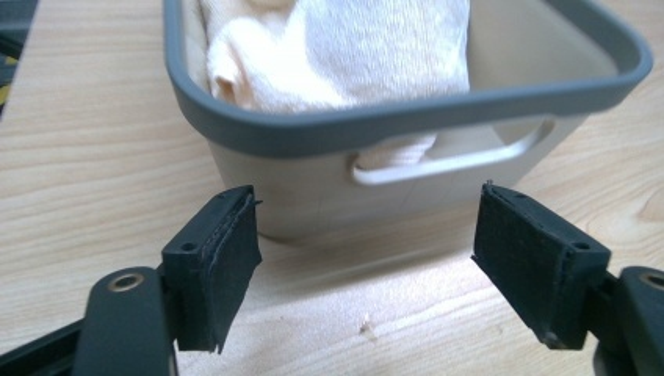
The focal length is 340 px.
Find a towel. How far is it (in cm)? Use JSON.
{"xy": [307, 55], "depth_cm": 15.1}
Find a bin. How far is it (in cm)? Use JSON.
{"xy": [561, 60], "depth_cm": 17.1}
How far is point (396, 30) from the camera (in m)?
0.135
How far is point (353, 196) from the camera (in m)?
0.148
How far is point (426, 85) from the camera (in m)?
0.138
